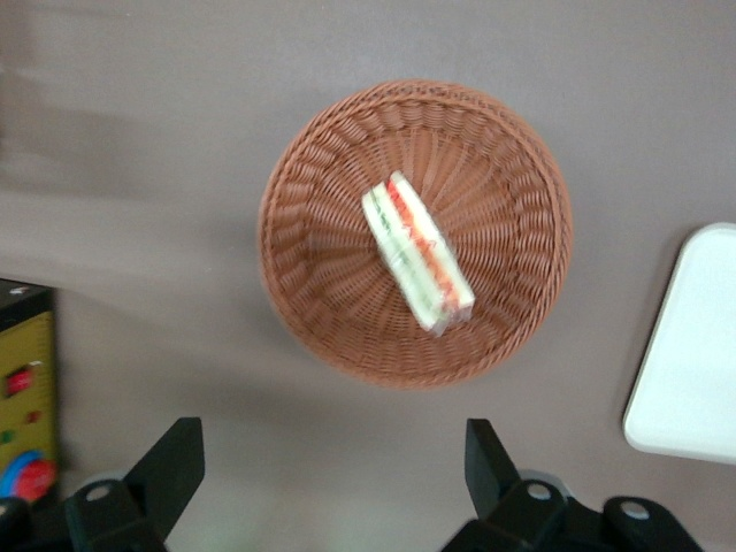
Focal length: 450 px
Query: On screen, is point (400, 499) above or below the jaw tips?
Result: below
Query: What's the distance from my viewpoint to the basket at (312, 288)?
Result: about 469 mm
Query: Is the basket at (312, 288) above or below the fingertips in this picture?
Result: above
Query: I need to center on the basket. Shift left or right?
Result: left
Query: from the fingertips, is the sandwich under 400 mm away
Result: yes
